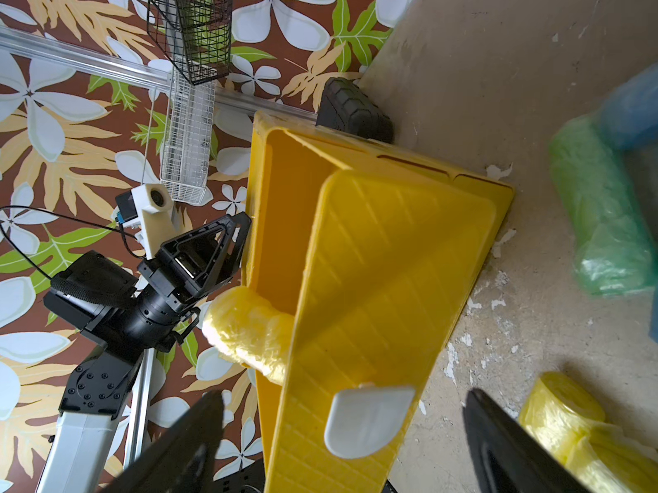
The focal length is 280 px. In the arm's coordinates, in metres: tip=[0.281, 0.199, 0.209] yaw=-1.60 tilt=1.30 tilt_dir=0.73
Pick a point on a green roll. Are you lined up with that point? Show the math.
Green roll: pixel (617, 256)
Going straight down, the gripper lands at: (657, 381)
Error right in the picture ≈ 0.013 m, ignoring height (the point only appears left of the landing spot because of the viewpoint)
Error up in the picture ≈ 0.064 m
Picture right, in the arm's axes = (cos(yaw), sin(yaw)) = (cos(-1.60), sin(-1.60)) = (-0.029, -1.000)
Picture up, in the arm's axes = (-sin(yaw), cos(yaw)) = (1.000, -0.029)
Move = error right × picture right + error up × picture up = 0.013 × (-0.029, -1.000) + 0.064 × (1.000, -0.029) = (0.064, -0.015) m
Target = tip + move = (0.281, 0.199) + (0.064, -0.015) = (0.345, 0.184) m
Distance to move = √(0.064² + (-0.015)²) = 0.066 m
Lined up (within 0.02 m)? 0.066 ≥ 0.02, so no
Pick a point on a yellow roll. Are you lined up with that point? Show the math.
Yellow roll: pixel (249, 331)
Going straight down, the gripper lands at: (657, 381)
Error right in the picture ≈ -0.094 m
Error up in the picture ≈ 0.025 m
Picture right, in the arm's axes = (cos(yaw), sin(yaw)) = (cos(-1.60), sin(-1.60)) = (-0.029, -1.000)
Picture up, in the arm's axes = (-sin(yaw), cos(yaw)) = (1.000, -0.029)
Move = error right × picture right + error up × picture up = -0.094 × (-0.029, -1.000) + 0.025 × (1.000, -0.029) = (0.028, 0.093) m
Target = tip + move = (0.281, 0.199) + (0.028, 0.093) = (0.309, 0.292) m
Distance to move = √(0.028² + 0.093²) = 0.097 m
Lined up (within 0.02 m)? 0.097 ≥ 0.02, so no
